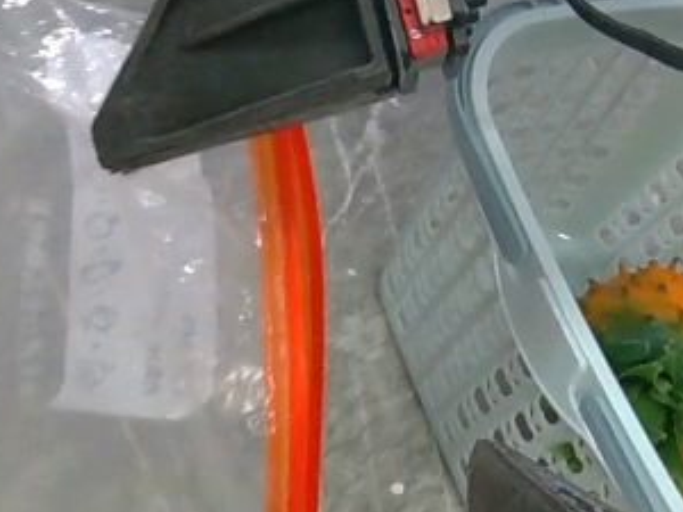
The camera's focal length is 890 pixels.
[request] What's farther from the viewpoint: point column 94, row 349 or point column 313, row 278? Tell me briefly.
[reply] point column 94, row 349
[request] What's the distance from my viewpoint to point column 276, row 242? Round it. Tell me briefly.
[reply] Maybe 11 in.
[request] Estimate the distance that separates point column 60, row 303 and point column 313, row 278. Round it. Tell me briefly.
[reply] It's about 9 in.
